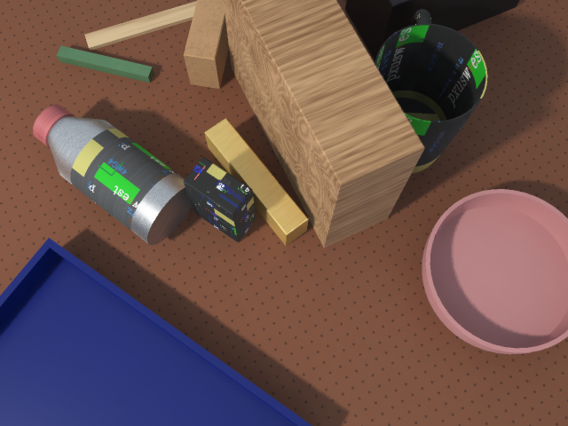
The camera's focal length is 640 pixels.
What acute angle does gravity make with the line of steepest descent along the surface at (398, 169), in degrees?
0°
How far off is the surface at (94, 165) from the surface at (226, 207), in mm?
100 mm
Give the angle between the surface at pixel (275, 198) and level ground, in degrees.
0°
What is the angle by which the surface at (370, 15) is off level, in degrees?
90°
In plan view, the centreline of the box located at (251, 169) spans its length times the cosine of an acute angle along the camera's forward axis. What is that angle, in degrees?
40°
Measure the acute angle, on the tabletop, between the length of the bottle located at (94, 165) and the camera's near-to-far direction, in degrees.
55°
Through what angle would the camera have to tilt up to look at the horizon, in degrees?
71°
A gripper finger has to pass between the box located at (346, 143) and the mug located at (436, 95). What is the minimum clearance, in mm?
7 mm
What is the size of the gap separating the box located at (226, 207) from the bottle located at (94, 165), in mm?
3 mm
